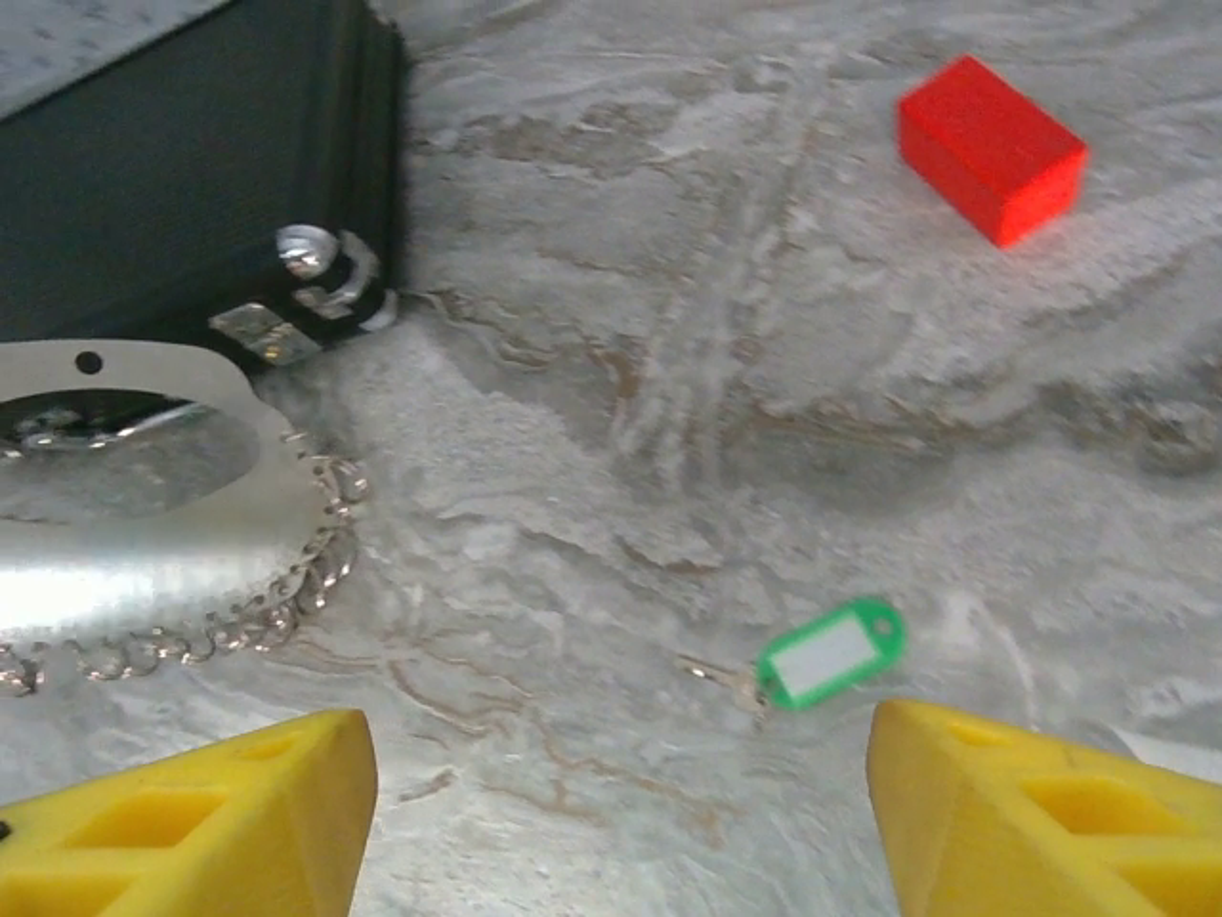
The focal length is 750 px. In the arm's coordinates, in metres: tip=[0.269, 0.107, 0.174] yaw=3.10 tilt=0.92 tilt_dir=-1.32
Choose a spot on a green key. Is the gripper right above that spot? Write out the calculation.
Green key: pixel (825, 654)
Spot straight below the gripper: (810, 770)
Error right in the image: about 0.009 m
Error up in the image: about 0.033 m
Image right, in the arm's axes = (cos(yaw), sin(yaw)) = (cos(3.10), sin(3.10)) = (-0.999, 0.042)
Image up, in the arm's axes = (-sin(yaw), cos(yaw)) = (-0.042, -0.999)
Move = error right * image right + error up * image up = 0.009 * (-0.999, 0.042) + 0.033 * (-0.042, -0.999) = (-0.010, -0.033) m
New position = tip + move = (0.269, 0.107) + (-0.010, -0.033) = (0.259, 0.074) m
Distance to move = sqrt((-0.010)^2 + (-0.033)^2) = 0.034 m
Lined up (within 0.02 m)? 0.034 >= 0.02, so no
